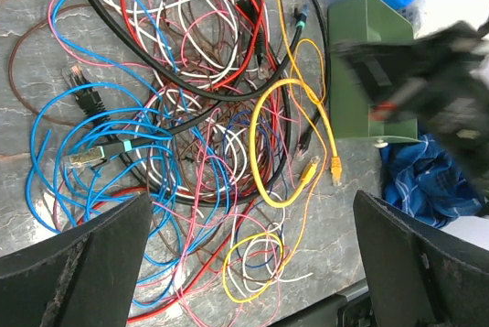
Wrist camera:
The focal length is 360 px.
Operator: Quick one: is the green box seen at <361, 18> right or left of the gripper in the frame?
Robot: right
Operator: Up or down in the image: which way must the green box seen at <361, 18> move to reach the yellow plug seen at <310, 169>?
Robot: down
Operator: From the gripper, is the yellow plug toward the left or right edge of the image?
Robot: right
